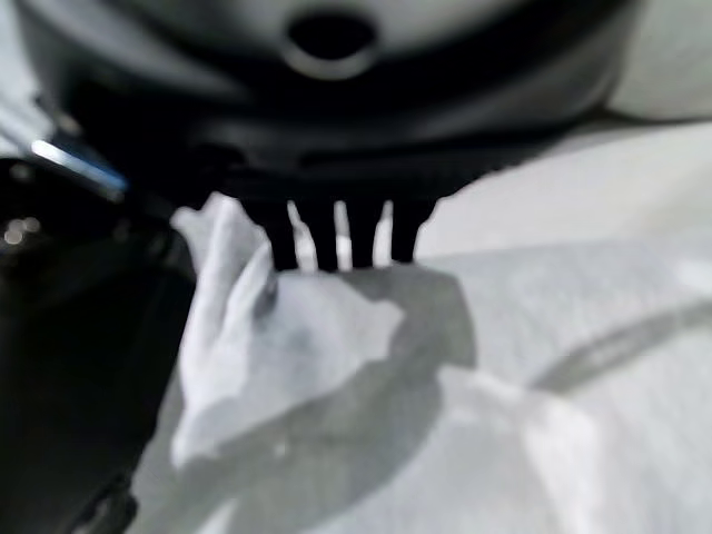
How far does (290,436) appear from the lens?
104 mm

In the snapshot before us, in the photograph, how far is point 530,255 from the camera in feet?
0.400

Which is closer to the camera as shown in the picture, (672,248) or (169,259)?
(169,259)

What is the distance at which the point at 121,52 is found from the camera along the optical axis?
47 mm

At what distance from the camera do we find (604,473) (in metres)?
0.088

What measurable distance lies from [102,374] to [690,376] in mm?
145

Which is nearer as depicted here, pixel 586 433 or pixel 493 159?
pixel 493 159

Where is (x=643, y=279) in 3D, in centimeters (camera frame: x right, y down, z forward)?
(9.8, 0.1, 11.4)

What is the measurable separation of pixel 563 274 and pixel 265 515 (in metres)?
0.119

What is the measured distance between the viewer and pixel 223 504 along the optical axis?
97mm

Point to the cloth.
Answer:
(288,345)

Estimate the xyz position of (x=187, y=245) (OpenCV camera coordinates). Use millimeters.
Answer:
(-33, -6, 65)

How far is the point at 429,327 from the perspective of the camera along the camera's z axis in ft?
0.369

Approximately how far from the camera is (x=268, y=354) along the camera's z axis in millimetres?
117

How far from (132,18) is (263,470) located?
0.108 meters

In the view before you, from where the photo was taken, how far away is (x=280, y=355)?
115 millimetres
